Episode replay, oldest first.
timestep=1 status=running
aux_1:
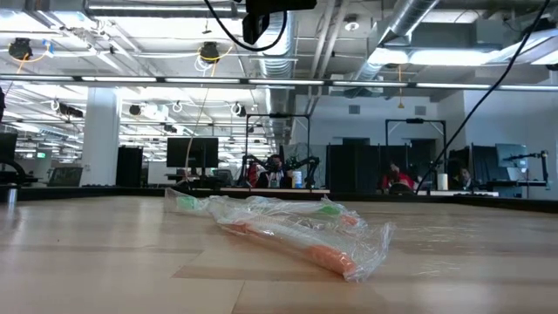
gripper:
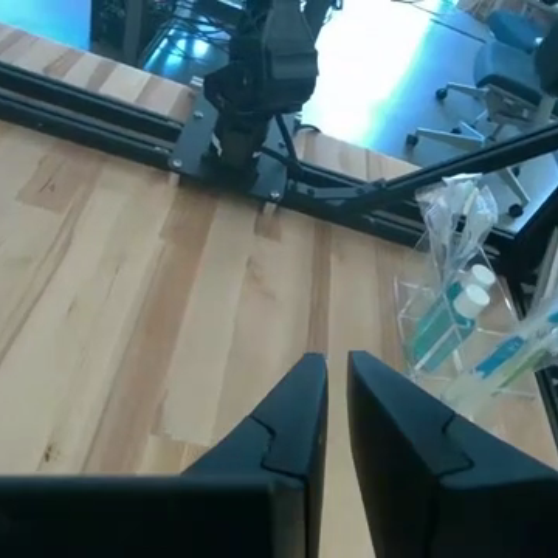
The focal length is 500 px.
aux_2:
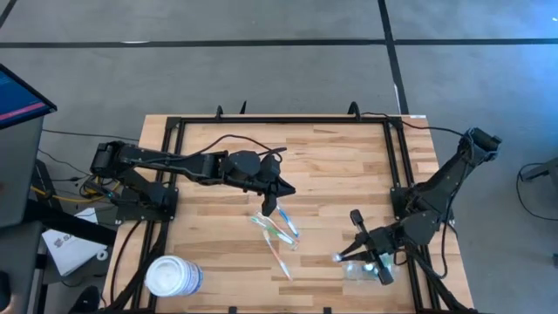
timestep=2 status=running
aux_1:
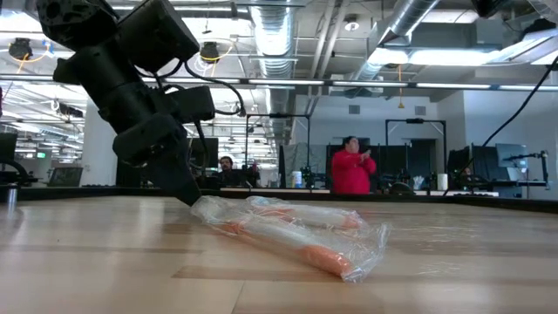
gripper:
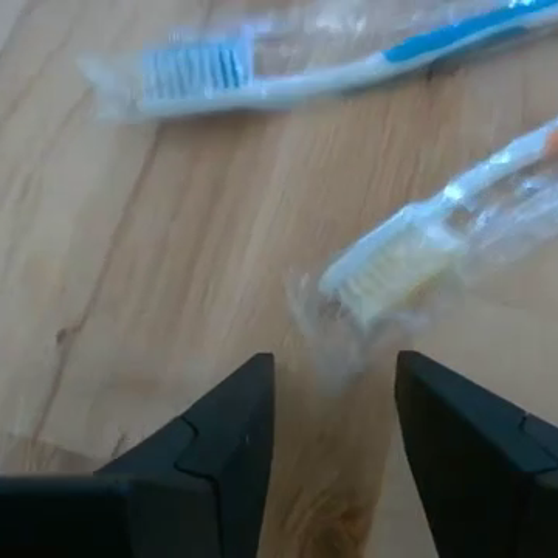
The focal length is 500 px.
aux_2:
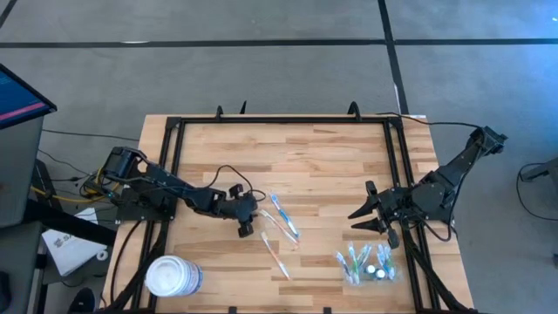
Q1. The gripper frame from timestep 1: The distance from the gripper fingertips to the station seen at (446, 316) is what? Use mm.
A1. ~351 millimetres

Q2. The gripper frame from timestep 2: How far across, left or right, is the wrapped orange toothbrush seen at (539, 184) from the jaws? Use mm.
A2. right: 53 millimetres

